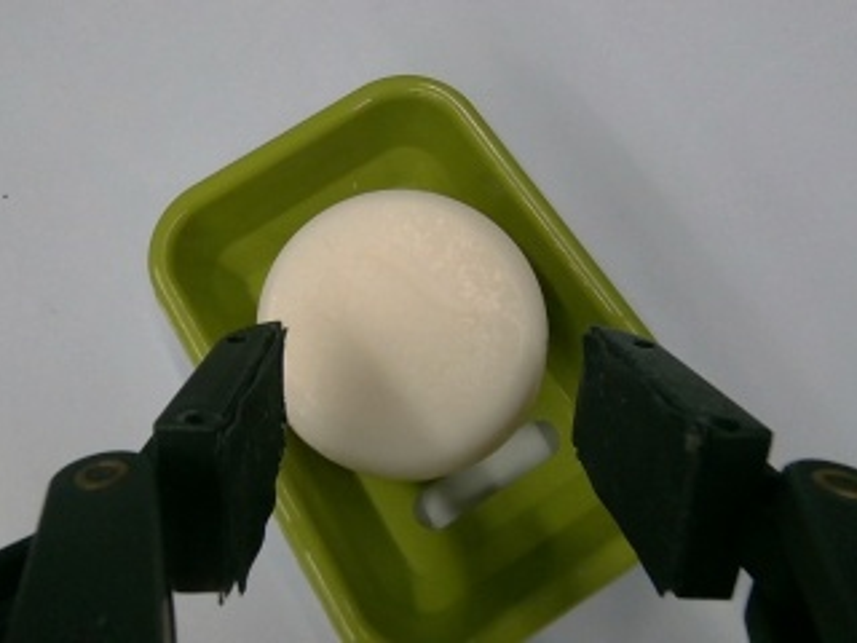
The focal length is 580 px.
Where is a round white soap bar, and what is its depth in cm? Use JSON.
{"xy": [400, 293], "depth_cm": 12.3}
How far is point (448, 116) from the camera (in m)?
0.147
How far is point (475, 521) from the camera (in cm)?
14.6
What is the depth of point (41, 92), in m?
0.203
